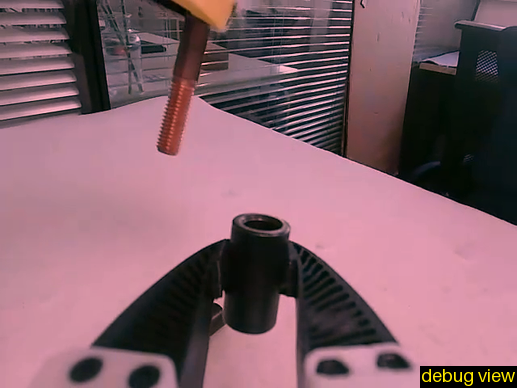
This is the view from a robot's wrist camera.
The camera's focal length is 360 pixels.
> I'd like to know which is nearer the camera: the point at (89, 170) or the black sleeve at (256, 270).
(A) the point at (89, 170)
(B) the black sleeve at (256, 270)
(B)
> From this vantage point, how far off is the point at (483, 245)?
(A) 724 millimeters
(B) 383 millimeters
(B)
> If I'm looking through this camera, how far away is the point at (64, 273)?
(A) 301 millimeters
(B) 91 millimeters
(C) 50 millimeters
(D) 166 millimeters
(A)
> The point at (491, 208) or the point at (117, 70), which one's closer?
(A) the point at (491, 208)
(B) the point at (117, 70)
(A)
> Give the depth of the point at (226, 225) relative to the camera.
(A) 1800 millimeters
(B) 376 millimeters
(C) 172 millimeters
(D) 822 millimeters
(B)
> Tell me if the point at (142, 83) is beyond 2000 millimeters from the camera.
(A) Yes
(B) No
(B)
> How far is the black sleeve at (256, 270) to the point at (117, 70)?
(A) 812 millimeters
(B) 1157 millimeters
(A)
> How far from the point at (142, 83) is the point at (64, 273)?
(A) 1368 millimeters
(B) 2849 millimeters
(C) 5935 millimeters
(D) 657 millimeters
(D)
